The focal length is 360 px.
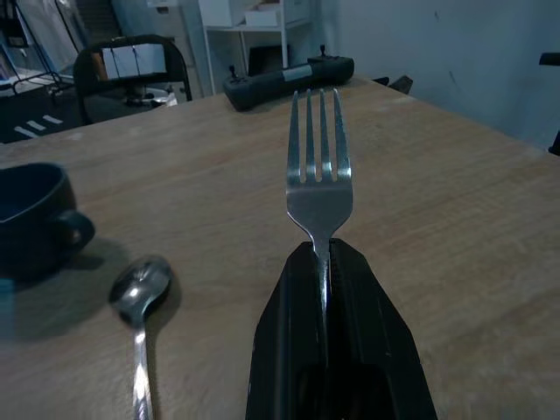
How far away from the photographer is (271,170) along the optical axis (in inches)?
15.96

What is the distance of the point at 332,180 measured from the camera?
13.0 cm

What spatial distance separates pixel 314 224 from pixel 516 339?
0.475 ft

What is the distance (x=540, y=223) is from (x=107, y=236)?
0.356 meters

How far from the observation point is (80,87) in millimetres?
1168

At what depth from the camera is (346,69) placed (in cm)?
57.6

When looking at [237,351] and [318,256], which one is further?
[237,351]

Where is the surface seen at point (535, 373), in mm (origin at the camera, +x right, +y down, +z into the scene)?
(120, 78, 167)

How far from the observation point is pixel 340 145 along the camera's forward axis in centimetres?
14.3

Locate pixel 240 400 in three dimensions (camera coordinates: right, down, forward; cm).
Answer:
(-2.0, 9.5, 17.3)

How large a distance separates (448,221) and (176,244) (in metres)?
0.222

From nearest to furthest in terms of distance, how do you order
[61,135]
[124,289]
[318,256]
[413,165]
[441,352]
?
1. [318,256]
2. [441,352]
3. [124,289]
4. [413,165]
5. [61,135]

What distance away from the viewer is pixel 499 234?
25.9 cm

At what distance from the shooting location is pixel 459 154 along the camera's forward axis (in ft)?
1.229

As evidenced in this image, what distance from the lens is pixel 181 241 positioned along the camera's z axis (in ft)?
0.988

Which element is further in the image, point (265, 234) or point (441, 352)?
point (265, 234)

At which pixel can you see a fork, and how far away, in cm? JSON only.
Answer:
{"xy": [319, 203], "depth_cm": 12.2}

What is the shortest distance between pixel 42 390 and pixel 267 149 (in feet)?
1.101
